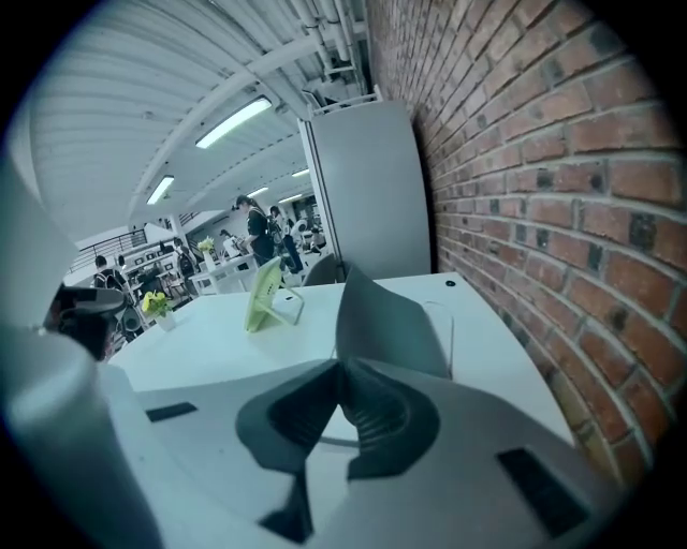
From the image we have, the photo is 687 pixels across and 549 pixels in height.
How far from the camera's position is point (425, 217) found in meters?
0.76

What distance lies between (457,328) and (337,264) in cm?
76.1

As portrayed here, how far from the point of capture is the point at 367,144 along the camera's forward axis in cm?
66.5

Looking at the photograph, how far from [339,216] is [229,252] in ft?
6.50

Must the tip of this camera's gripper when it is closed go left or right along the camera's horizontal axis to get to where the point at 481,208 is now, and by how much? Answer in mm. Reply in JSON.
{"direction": "right", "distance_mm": 431}

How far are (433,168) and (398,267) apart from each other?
55.6cm

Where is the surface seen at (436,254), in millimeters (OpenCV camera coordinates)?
(552, -140, 907)

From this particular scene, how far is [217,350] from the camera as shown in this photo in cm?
29.6

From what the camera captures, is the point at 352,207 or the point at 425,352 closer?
the point at 425,352

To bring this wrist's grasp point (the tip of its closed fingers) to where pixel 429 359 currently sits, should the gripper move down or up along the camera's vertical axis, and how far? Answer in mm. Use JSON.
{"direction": "down", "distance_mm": 52}

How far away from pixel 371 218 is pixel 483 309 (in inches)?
26.73

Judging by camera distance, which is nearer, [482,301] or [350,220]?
[482,301]

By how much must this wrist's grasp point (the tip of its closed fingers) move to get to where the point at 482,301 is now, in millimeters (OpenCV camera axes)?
(279, -5, 159)

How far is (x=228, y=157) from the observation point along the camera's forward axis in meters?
2.50

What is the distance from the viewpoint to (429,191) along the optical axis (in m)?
0.80

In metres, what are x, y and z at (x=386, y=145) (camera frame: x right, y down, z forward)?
(0.203, -0.647, 0.652)

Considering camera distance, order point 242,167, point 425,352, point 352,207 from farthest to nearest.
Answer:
1. point 242,167
2. point 352,207
3. point 425,352

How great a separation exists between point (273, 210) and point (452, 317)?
143.24 inches

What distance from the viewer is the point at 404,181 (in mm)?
708

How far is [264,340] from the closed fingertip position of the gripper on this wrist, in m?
0.27

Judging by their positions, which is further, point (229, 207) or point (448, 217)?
point (229, 207)

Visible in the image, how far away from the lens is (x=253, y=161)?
9.888 ft

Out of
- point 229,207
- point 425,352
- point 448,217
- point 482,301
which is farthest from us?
point 229,207

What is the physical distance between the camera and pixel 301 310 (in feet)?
1.30

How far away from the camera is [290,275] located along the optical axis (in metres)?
3.60

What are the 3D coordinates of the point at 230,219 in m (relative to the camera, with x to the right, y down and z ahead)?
(-3.637, -1.853, 4.361)

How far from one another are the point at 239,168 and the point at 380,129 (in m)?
4.13
